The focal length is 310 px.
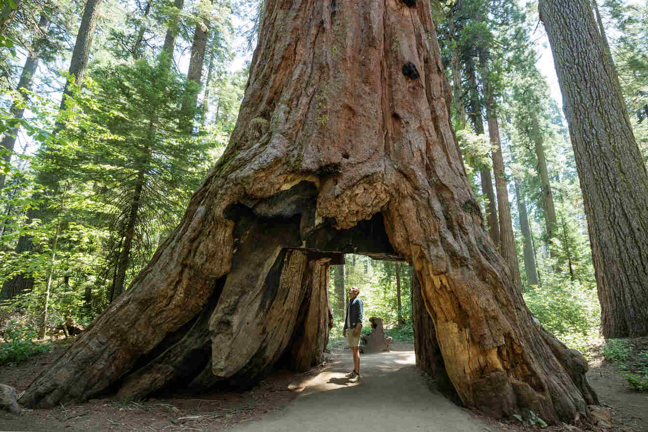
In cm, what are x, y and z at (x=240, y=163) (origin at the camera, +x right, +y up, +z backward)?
(-107, 67, -400)

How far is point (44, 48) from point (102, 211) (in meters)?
12.2

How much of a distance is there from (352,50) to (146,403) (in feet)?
18.6

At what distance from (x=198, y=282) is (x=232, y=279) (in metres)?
0.43

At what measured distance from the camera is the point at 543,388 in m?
3.57

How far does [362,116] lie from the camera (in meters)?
4.39

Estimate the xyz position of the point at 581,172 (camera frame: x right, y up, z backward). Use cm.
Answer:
(555, 94, -671)

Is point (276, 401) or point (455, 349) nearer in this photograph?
point (455, 349)

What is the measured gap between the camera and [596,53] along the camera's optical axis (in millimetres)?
6918

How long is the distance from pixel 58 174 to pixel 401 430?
335 inches

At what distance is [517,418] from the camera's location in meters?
3.46

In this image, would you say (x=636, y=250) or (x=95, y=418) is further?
(x=636, y=250)

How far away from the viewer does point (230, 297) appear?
407 centimetres

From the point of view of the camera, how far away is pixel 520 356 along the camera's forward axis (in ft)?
12.1

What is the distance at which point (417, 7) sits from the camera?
561 centimetres

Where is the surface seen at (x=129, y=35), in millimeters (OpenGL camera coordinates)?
(-9129, 8471, -14672)

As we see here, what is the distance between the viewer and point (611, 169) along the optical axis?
20.8 feet

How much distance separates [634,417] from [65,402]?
677cm

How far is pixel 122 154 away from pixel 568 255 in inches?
663

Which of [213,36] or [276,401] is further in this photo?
[213,36]

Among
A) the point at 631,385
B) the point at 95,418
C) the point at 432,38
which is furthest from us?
the point at 432,38

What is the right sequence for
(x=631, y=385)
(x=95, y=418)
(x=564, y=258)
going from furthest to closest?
(x=564, y=258), (x=631, y=385), (x=95, y=418)

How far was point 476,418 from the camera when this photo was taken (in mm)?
3500
